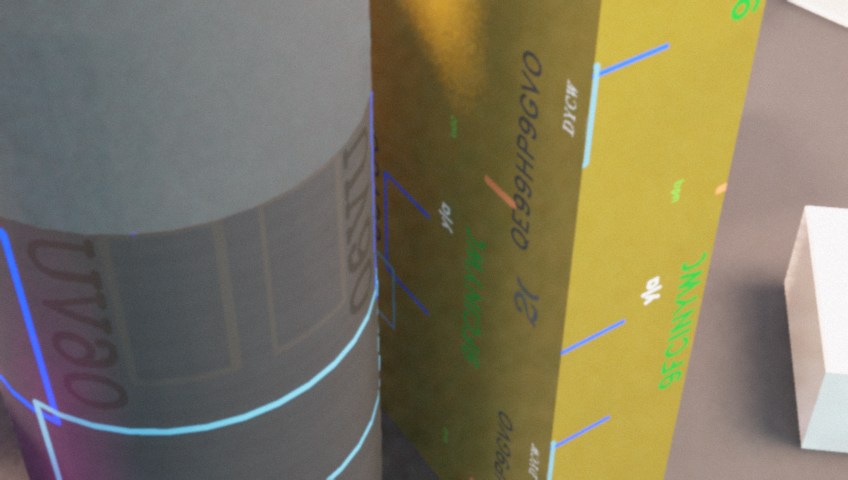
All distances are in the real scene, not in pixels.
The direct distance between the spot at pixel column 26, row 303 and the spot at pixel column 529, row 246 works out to 96 mm.
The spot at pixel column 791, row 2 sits 514 mm from the camera.
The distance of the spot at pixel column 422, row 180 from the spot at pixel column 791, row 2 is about 278 mm.
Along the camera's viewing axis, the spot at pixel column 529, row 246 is 258 mm out.
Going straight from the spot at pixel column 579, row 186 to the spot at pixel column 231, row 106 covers 71 mm.
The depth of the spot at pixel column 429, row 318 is 314 mm.
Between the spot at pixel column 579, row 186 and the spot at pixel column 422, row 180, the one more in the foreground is the spot at pixel column 579, row 186.
